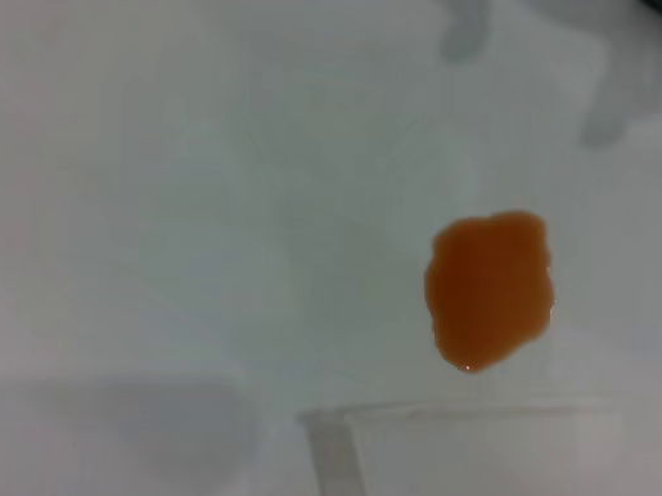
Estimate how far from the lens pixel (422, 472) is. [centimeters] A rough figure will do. 24 centimeters
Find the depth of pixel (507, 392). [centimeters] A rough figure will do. 25 centimeters
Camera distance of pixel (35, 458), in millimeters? 226 millimeters
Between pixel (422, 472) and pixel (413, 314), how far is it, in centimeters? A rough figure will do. 5 centimeters
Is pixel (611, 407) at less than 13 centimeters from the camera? nope
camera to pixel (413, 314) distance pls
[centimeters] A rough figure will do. 26 centimeters
